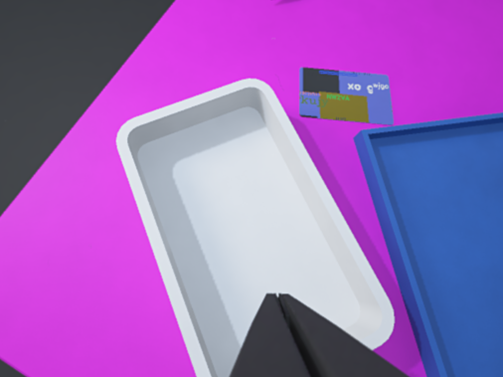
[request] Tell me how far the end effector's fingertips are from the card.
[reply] Around 21.0 cm
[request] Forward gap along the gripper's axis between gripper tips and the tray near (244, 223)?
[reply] Around 9.7 cm
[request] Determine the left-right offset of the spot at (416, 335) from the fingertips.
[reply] Right by 10.9 cm
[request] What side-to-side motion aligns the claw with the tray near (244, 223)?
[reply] Left by 1.2 cm
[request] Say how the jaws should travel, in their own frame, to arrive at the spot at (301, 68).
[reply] Right by 4.5 cm, then up by 15.7 cm, then forward by 15.2 cm
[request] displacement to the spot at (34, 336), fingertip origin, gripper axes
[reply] Left by 15.6 cm, then down by 5.2 cm, then forward by 6.5 cm
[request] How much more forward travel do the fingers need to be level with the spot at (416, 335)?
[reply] Around 7.6 cm
